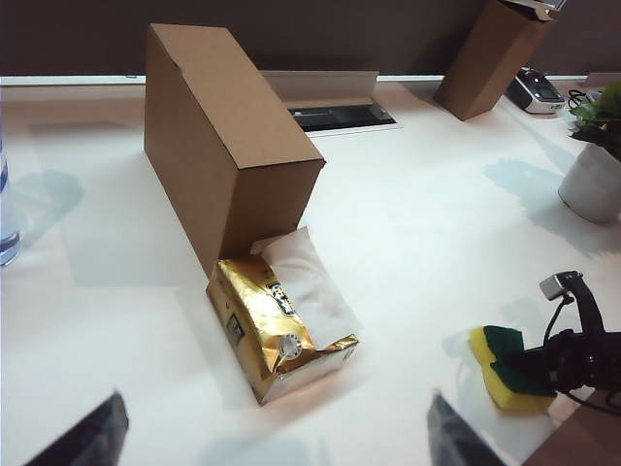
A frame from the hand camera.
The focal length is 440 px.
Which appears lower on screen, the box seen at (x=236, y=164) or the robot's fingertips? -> the robot's fingertips
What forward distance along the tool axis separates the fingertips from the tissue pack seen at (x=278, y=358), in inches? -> 8.9
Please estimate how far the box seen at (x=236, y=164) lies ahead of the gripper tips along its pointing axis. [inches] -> 11.3
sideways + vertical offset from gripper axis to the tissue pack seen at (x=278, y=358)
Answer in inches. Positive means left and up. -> [1.1, -8.2]
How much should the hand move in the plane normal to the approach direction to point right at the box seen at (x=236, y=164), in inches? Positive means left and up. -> [2.5, -1.9]
